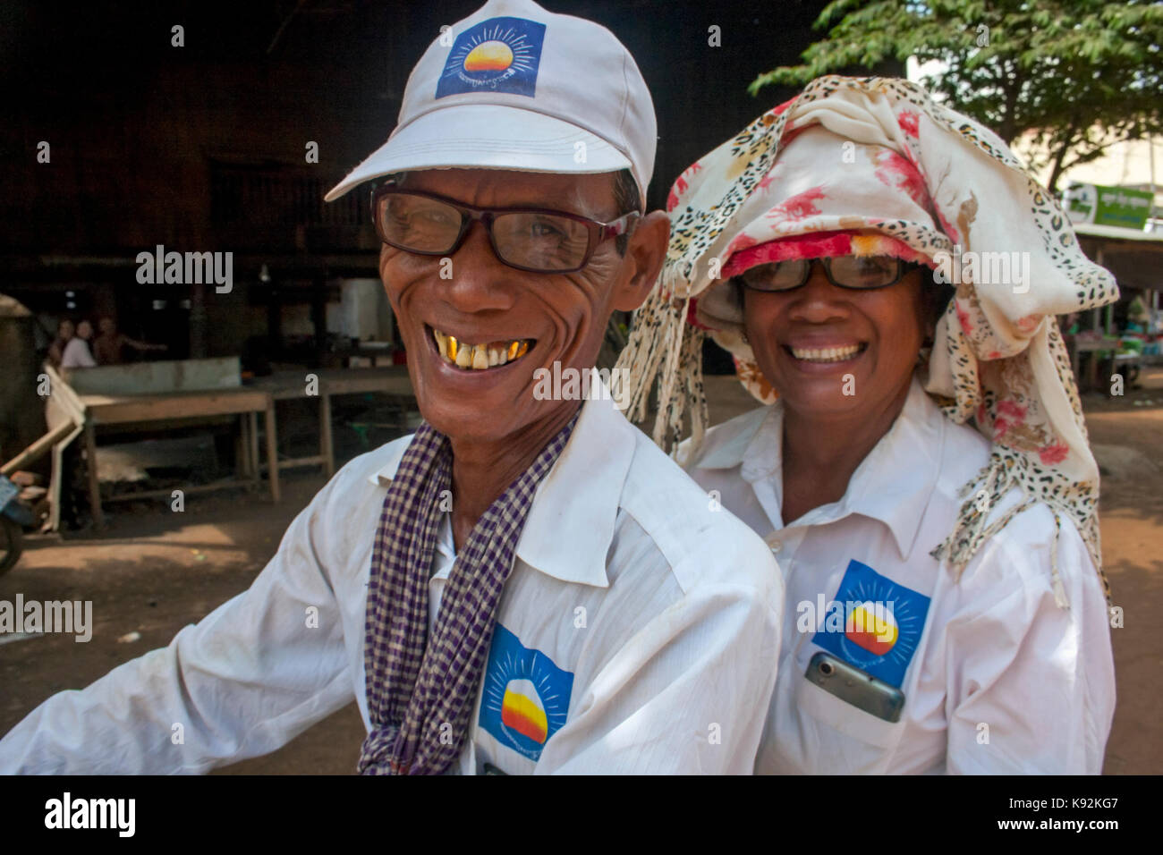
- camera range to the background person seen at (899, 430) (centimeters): 87.5
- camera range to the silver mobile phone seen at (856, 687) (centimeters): 78.8
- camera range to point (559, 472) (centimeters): 69.7
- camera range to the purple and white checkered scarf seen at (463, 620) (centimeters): 67.4
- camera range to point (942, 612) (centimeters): 79.6
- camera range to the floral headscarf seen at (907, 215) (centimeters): 82.1
